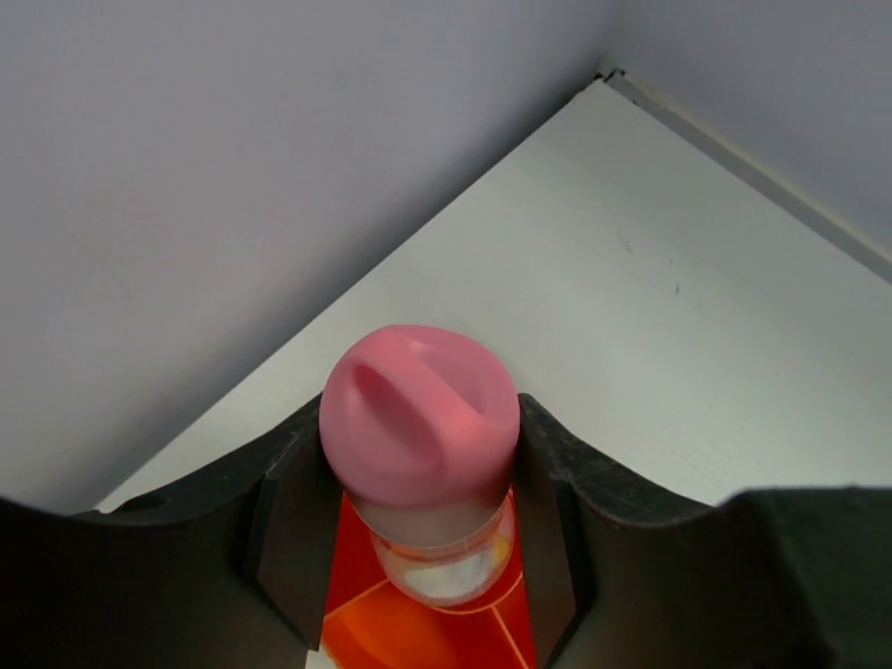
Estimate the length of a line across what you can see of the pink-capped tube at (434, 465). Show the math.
True size ≈ 3.8 cm
Edge pixels: (328, 460), (510, 469)
Apparent size = √((510 - 328)² + (469 - 460)²) = 182 px
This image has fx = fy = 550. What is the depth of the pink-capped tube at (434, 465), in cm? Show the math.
Distance = focal length × true size / apparent size = 550 × 3.8 / 182 = 11.5 cm
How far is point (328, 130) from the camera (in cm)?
30.6
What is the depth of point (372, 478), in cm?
10.9
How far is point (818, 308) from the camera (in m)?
0.433
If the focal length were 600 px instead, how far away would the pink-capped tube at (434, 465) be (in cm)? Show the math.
Distance = focal length × true size / apparent size = 600 × 3.8 / 182 = 12.5 cm
